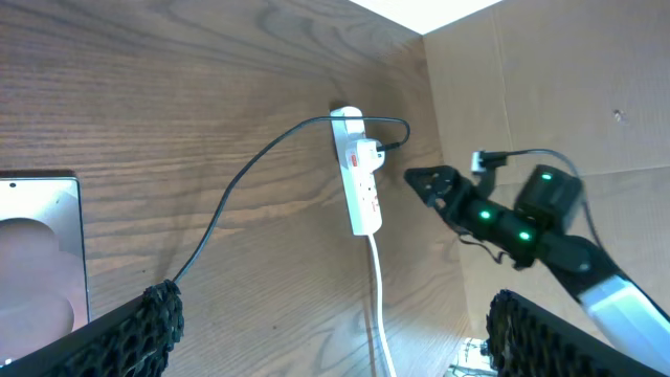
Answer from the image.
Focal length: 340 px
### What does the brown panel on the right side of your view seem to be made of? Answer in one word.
Cardboard

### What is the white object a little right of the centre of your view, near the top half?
It is a white power strip with a plug in it.

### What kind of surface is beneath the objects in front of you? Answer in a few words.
A brown wood-grain tabletop

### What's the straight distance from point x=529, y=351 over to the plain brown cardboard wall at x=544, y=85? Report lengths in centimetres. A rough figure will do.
81

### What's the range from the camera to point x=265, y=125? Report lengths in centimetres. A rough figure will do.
44

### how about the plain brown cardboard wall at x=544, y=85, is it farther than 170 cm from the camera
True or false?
False

